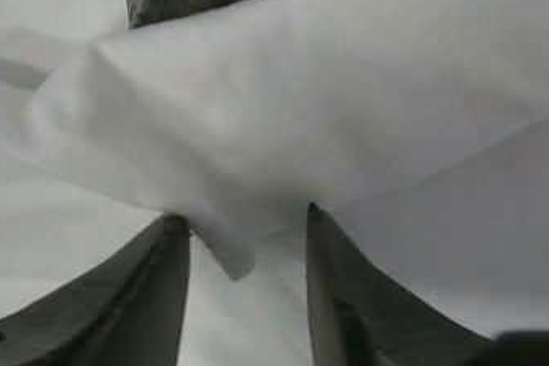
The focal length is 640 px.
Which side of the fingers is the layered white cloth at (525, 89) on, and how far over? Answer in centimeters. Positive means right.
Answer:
+5.8
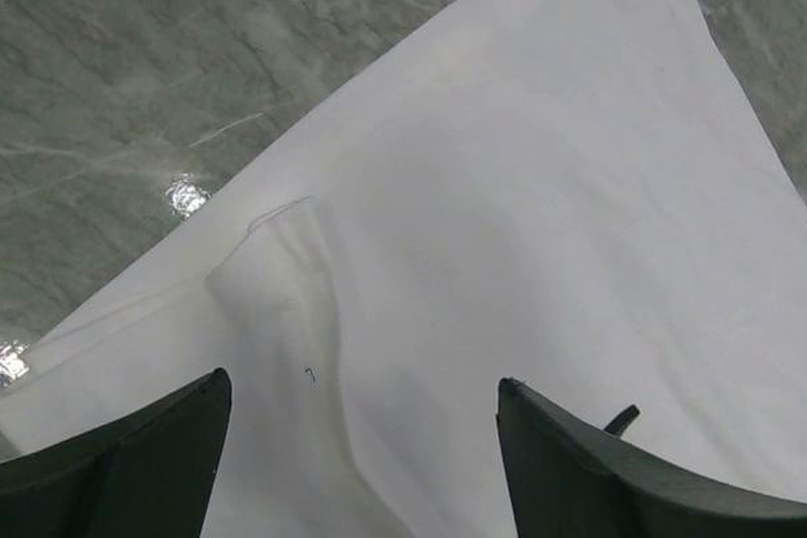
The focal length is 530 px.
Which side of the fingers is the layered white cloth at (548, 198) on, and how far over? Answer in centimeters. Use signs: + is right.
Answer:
+8.1
